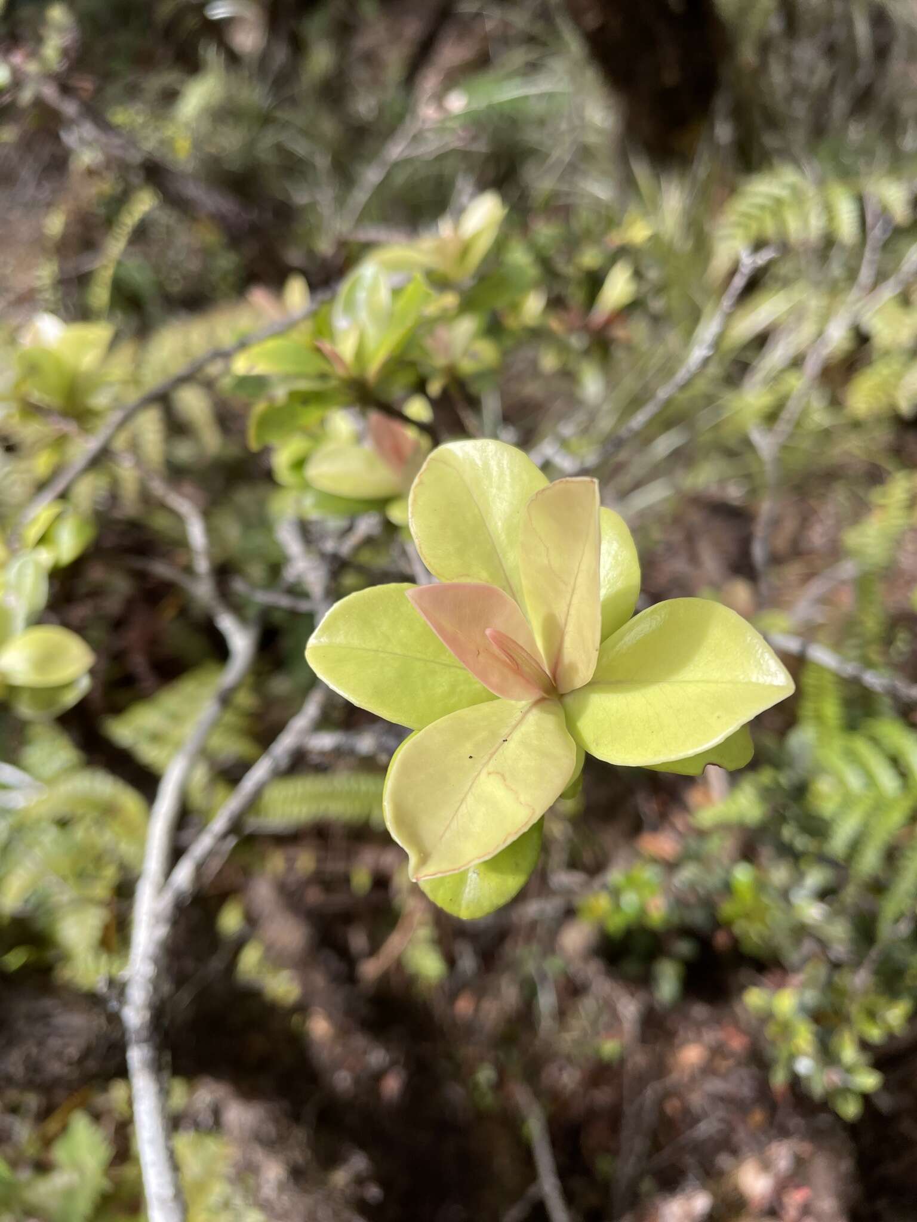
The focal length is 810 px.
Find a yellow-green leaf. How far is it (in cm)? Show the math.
Pixel: (674, 684)
Endpoints: (571, 728), (767, 645)
Span in the image = √((767 − 571)² + (728 − 645)²) = 213 px
Actual span ≈ 4.0 cm
Depth = focal length × actual span / span in the image = 810 × 4.0 / 213 = 15.2 cm
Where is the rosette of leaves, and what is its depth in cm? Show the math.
Pixel: (529, 667)
Endpoints: (387, 807), (636, 565)
Span in the image = √((636 − 387)² + (807 − 565)²) = 347 px
Actual span ≈ 6.8 cm
Depth = focal length × actual span / span in the image = 810 × 6.8 / 347 = 15.9 cm
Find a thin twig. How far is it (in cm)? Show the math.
Pixel: (154, 397)
Endpoints: (17, 520), (333, 285)
Span in the image = √((333 − 17)² + (520 − 285)²) = 394 px
Actual span ≈ 13.8 cm
Depth = focal length × actual span / span in the image = 810 × 13.8 / 394 = 28.4 cm
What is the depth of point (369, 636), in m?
0.161
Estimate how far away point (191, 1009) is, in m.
0.432
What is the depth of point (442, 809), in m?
0.147
